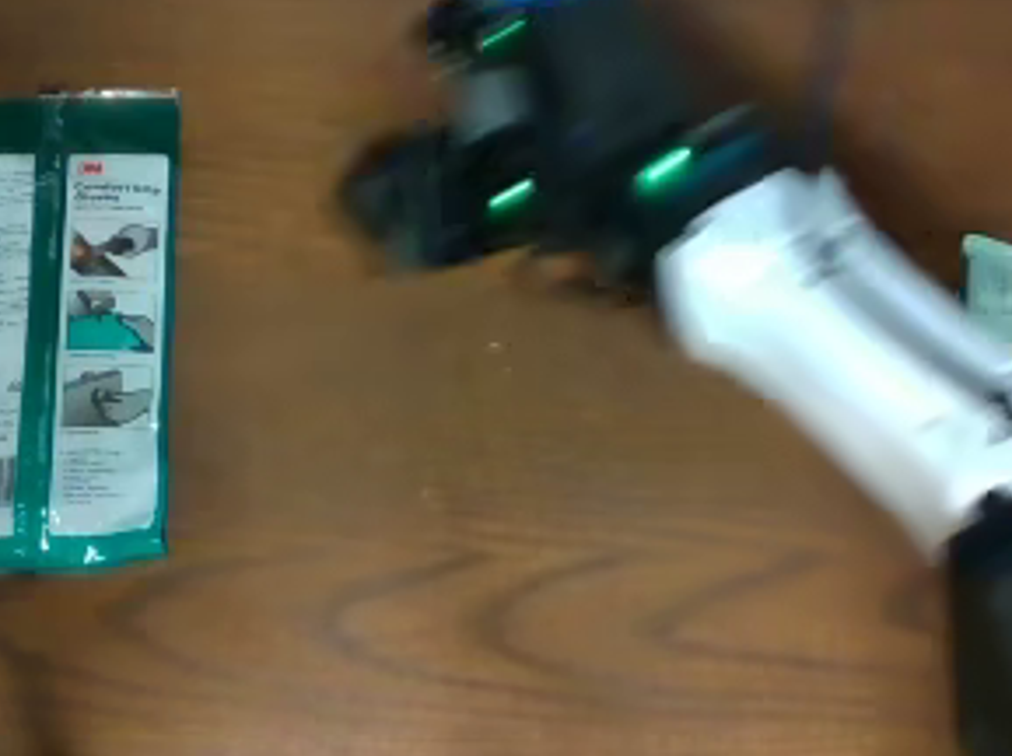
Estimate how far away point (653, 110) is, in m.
0.670
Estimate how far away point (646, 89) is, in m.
0.666
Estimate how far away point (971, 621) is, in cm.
48.0
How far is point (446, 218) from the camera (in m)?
0.769
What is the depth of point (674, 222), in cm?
60.9
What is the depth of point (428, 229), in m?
0.763
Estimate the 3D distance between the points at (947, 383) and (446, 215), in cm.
30.7
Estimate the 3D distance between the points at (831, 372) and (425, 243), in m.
0.267
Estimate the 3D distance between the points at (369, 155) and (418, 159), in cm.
2.6
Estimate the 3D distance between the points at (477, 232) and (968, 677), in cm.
34.6
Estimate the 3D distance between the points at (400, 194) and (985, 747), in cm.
38.2
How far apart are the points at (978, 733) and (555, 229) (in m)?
0.296
